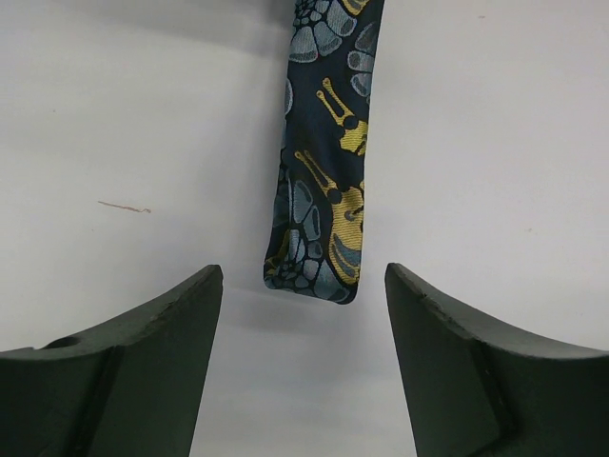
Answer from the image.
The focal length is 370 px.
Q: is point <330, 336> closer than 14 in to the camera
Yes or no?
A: yes
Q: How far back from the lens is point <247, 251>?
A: about 7.1 in
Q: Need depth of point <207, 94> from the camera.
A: about 6.6 in
